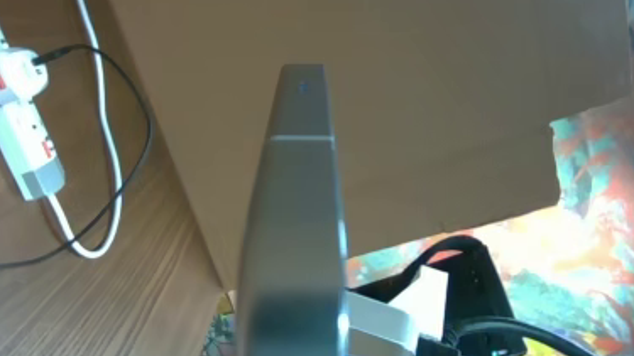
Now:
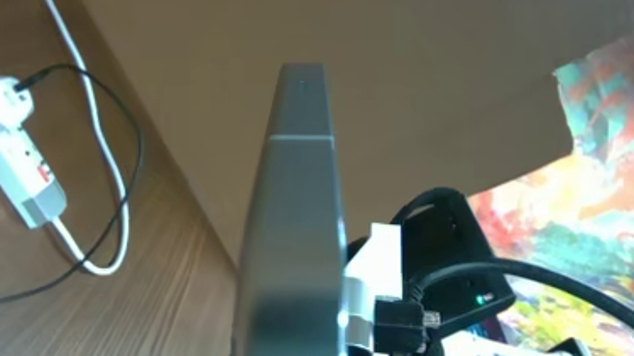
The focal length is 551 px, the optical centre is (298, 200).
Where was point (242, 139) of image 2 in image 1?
[241, 144]
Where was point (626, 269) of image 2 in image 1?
[591, 325]
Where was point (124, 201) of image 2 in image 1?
[120, 188]
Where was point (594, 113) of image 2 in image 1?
[580, 170]
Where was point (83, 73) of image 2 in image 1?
[100, 55]
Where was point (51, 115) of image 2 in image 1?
[62, 93]
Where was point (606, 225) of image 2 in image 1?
[577, 280]
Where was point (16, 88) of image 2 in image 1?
[34, 61]
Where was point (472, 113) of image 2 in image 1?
[467, 152]
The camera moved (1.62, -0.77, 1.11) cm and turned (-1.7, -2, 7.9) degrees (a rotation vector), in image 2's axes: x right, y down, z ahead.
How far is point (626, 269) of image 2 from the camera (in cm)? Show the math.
Same point in image 1: (591, 325)
Lens distortion: small
Without the rotation = (591, 325) rotated by (1.7, 2, -7.9) degrees = (628, 267)
Disparity in x = 628 - 626 = 2 px, too small to triangulate
Depth ~ 251.2 cm
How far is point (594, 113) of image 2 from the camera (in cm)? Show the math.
Same point in image 1: (580, 170)
Lens distortion: small
Without the rotation = (580, 170) rotated by (1.7, 2, -7.9) degrees = (597, 112)
Disparity in x = 597 - 594 = 3 px, too small to triangulate
Depth ~ 221.5 cm
